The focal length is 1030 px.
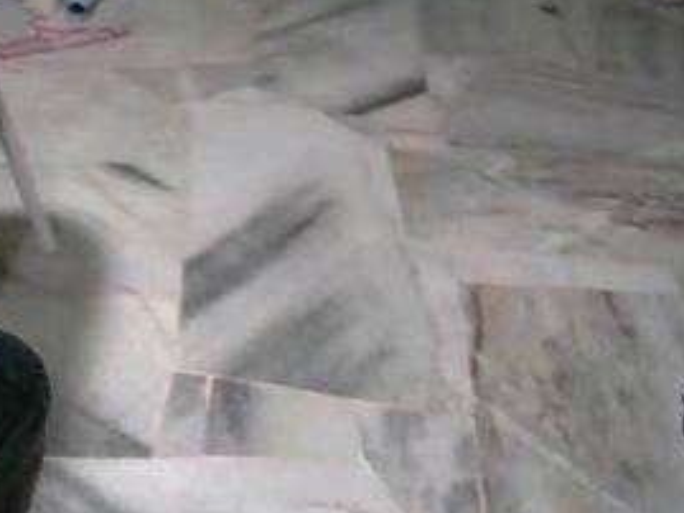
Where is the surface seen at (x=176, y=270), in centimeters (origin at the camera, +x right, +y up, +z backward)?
(-21.9, -1.9, -136.4)

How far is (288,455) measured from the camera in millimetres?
1131

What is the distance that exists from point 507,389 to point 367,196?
0.422 m

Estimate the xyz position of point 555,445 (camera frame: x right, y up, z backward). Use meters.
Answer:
(0.247, -0.220, -1.199)

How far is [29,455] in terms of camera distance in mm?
97

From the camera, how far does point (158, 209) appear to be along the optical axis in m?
1.469

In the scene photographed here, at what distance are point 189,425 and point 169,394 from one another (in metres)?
0.052

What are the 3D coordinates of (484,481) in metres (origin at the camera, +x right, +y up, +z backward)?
(0.157, -0.250, -1.140)

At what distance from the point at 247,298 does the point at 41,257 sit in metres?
0.279

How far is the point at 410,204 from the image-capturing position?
1.562 meters

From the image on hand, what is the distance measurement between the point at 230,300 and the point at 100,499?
359 mm

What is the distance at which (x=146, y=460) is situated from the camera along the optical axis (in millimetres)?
1095

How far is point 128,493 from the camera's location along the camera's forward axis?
1057 mm

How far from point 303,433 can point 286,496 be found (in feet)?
0.314

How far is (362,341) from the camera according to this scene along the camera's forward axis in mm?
1300

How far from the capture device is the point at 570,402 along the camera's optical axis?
1.261 meters

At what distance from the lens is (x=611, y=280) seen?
147.4 cm

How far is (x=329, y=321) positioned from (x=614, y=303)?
0.403 meters
